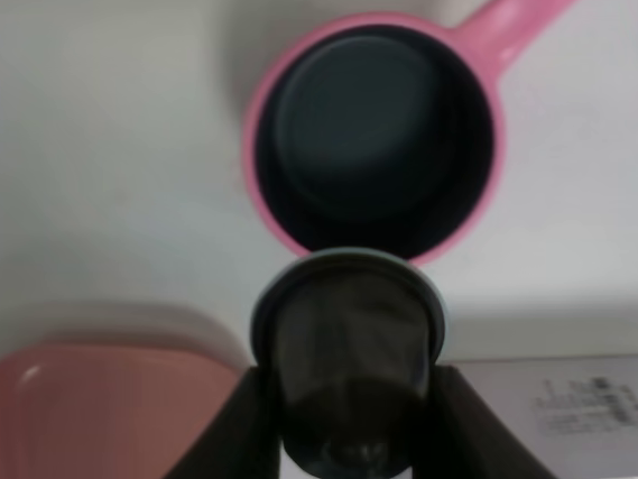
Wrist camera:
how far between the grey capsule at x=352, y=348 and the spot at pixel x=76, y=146 215 millimetres or so.
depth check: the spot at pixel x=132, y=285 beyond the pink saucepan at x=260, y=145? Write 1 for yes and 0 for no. 1
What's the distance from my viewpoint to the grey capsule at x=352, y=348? Looks like 101 millimetres.
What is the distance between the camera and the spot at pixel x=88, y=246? 293 millimetres, roughly.
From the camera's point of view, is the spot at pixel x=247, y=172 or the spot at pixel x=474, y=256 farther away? I think the spot at pixel x=474, y=256.
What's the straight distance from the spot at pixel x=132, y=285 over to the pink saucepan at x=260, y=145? ~102 millimetres
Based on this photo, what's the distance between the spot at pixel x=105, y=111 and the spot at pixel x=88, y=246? It's about 58 millimetres.
